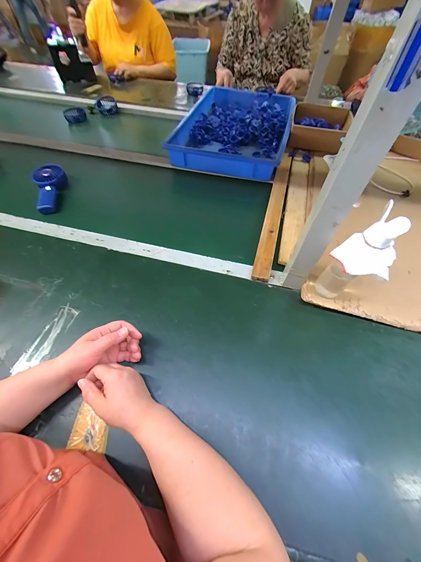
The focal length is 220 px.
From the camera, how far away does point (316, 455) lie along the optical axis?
1.063ft

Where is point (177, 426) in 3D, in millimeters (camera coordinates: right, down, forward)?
(-45, 198, 304)

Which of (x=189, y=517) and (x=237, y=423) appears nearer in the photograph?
(x=189, y=517)

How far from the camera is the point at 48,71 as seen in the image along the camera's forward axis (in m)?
1.332

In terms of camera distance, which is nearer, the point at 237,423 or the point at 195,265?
the point at 237,423

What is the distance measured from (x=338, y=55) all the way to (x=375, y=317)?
929mm

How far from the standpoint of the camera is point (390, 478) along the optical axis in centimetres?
31.3

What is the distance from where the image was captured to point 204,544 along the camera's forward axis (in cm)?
22.8

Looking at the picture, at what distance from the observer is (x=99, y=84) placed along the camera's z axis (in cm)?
120.7

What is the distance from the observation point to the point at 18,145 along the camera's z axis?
919 millimetres

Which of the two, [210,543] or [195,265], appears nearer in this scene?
[210,543]

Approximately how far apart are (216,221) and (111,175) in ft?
1.480

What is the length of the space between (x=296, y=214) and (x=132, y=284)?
18.36 inches

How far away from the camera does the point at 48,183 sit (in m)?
0.679

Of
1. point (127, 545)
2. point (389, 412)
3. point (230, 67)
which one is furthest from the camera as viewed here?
point (230, 67)

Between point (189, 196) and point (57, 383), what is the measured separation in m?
0.758

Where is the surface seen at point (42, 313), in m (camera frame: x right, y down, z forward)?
(-0.346, 0.067, 0.459)

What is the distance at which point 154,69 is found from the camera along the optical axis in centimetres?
135.6

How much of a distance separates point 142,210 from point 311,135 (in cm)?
69.6

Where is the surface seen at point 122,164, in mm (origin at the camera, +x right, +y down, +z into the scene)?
(-327, -434, 829)

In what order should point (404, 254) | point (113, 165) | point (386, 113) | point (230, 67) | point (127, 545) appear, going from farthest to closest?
1. point (230, 67)
2. point (113, 165)
3. point (404, 254)
4. point (386, 113)
5. point (127, 545)

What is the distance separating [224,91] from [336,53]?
46.3 cm

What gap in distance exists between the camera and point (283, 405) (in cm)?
36.7
